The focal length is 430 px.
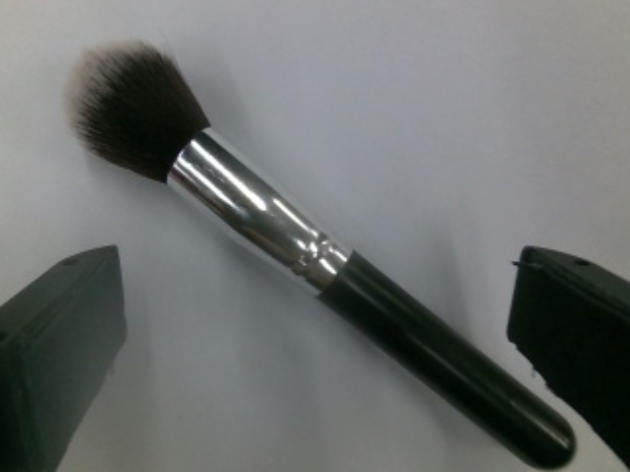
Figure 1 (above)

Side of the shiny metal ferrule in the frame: left.
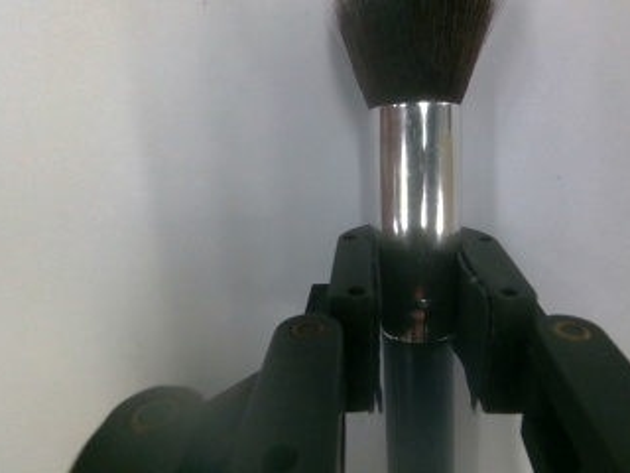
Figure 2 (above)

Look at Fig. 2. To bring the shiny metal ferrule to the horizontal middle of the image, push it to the left.
